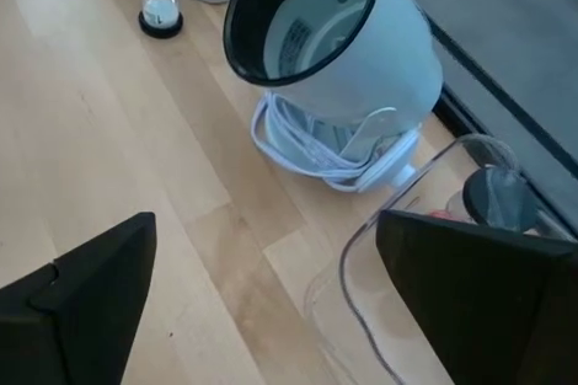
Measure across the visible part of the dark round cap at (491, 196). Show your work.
True size ≈ 4.6 cm
Edge pixels: (462, 191), (535, 204)
Size in the image = √((535 - 462)² + (204 - 191)²) = 74 px
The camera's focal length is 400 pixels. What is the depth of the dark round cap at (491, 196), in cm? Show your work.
Distance from the camera = focal length · true size / size in the image = 400 · 4.6 / 74 = 24.9 cm
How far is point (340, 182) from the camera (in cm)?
33.9
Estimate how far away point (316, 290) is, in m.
0.317
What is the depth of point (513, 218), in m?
0.250
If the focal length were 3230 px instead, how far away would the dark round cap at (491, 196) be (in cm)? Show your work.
Distance from the camera = focal length · true size / size in the image = 3230 · 4.6 / 74 = 200.8 cm
